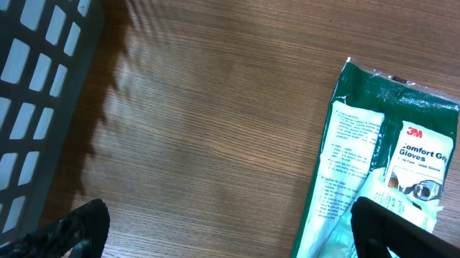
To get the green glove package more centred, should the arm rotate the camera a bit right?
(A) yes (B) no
(A) yes
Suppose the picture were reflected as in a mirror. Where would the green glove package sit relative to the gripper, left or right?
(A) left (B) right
(A) left
